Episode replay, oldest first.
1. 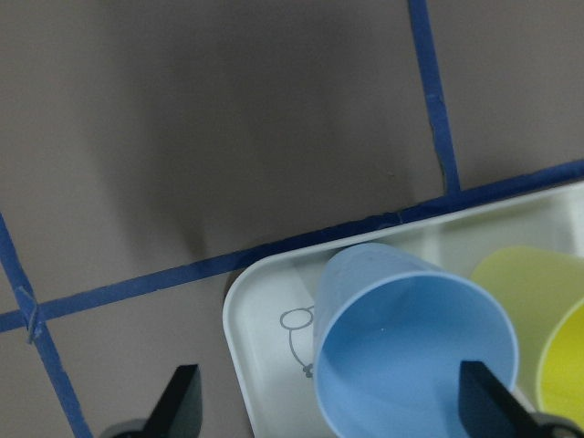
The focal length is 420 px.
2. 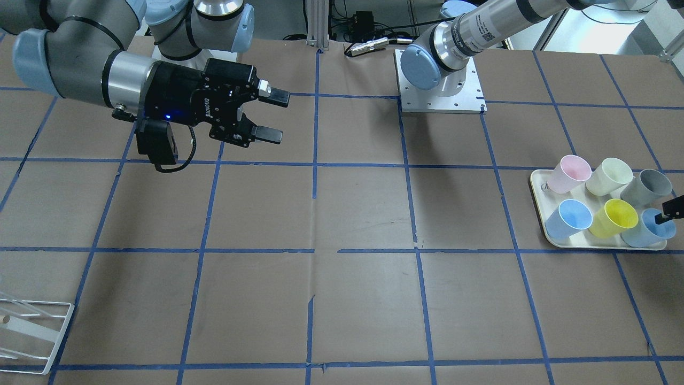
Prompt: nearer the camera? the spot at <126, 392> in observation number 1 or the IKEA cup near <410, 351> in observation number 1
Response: the IKEA cup near <410, 351> in observation number 1

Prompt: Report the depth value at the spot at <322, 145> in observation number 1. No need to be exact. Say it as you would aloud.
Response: twenty-two centimetres

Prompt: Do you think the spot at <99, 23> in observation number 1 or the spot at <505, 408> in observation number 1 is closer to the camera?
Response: the spot at <505, 408> in observation number 1

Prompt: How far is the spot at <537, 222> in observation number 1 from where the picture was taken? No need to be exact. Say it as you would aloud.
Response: twenty-three centimetres

